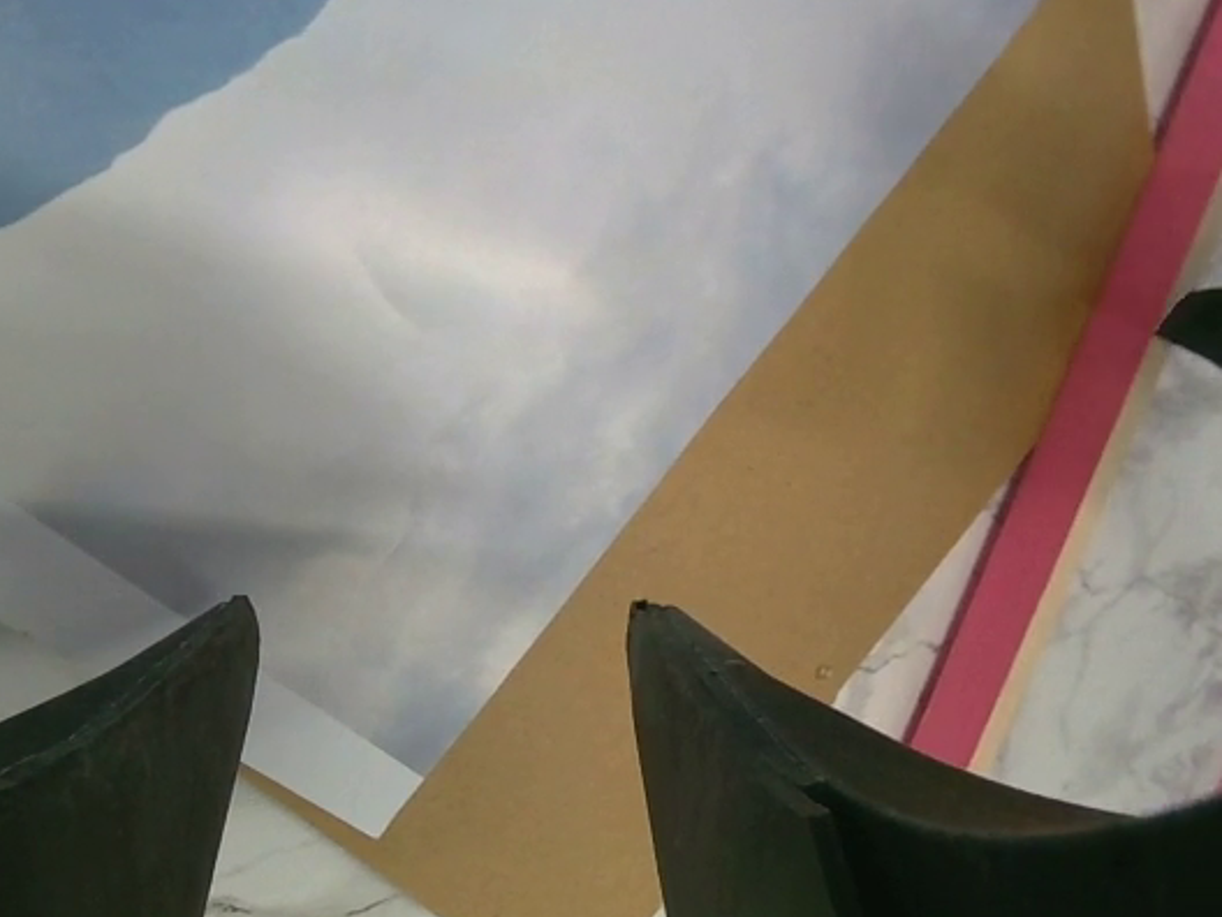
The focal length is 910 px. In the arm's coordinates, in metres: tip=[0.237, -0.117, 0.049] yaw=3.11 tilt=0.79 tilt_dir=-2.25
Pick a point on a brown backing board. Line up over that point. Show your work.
Brown backing board: pixel (885, 415)
Where the gripper would land: (365, 570)
Gap right in the image ≈ 0.152 m
Gap up in the image ≈ 0.018 m
Image right, in the arm's axes = (cos(yaw), sin(yaw)) = (cos(3.11), sin(3.11)) = (-1.000, 0.032)
Image up, in the arm's axes = (-sin(yaw), cos(yaw)) = (-0.032, -1.000)
Move = gap right · image right + gap up · image up = 0.152 · (-1.000, 0.032) + 0.018 · (-0.032, -1.000) = (-0.153, -0.013) m
Target = tip + move = (0.237, -0.117) + (-0.153, -0.013) = (0.084, -0.130) m
Length of the move = √((-0.153)² + (-0.013)²) = 0.154 m
Lined up already (within 0.02 m)? 0.154 ≥ 0.02, so no
